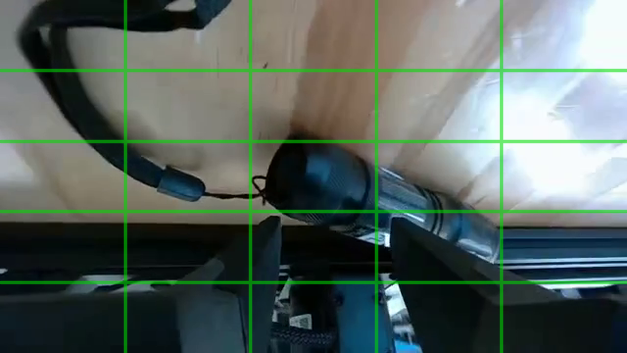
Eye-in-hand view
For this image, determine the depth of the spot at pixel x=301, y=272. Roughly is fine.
163 mm.
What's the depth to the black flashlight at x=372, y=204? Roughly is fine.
104 mm.
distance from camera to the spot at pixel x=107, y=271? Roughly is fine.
146 mm.
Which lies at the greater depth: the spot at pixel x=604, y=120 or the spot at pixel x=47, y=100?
The spot at pixel x=604, y=120.
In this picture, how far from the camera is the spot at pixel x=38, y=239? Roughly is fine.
145 mm.
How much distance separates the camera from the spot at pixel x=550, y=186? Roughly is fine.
148 mm.
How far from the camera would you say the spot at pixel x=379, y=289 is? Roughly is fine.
152 mm.
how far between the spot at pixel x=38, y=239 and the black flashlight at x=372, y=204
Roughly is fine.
152 mm.
